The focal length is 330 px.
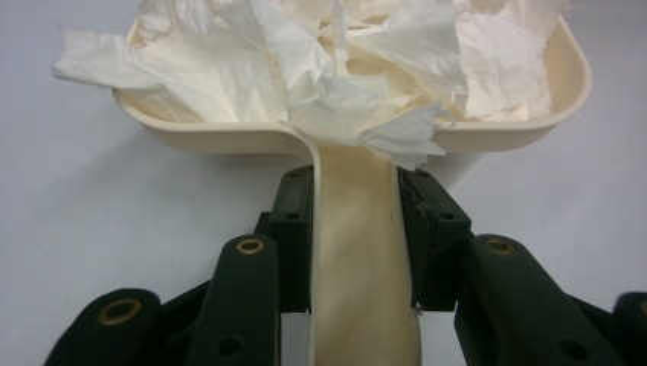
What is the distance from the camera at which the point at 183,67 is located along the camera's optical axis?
111mm

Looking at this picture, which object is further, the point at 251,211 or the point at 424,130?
the point at 251,211

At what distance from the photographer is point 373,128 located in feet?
0.281

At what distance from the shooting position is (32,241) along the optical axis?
0.513 ft

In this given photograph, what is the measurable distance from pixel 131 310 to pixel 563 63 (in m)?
0.138

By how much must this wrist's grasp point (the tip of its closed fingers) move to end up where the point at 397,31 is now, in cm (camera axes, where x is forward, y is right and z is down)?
(0.1, 1.6, -6.0)

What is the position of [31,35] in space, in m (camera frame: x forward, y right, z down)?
(0.233, -0.207, -0.104)

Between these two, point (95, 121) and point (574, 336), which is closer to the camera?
point (574, 336)

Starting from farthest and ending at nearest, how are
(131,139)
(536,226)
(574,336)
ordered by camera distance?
(131,139), (536,226), (574,336)

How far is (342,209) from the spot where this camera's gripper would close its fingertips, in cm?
1.7

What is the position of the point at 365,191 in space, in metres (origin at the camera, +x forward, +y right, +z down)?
(0.098, 0.012, 0.002)

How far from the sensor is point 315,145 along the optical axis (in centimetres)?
9.3

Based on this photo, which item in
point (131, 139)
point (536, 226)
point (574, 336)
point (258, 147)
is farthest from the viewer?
point (131, 139)

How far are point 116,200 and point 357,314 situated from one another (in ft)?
0.470

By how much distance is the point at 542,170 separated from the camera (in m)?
0.169

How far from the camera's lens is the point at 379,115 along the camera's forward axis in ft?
0.317

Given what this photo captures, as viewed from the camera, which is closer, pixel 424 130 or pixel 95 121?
pixel 424 130

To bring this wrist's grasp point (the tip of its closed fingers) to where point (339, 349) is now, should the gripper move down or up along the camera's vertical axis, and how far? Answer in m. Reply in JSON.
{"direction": "down", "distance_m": 0.032}

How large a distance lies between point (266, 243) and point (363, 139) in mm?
37

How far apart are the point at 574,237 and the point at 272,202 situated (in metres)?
0.142

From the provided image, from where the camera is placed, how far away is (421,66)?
110 millimetres

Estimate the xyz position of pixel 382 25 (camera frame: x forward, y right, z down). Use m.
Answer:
(0.119, 0.021, -0.057)

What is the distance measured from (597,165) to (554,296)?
0.514ft

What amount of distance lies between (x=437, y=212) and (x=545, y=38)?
0.095 meters

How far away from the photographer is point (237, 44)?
111mm

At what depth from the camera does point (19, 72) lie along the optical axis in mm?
215

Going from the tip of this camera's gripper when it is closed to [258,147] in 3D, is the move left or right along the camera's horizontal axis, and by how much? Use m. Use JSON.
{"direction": "left", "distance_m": 0.029}
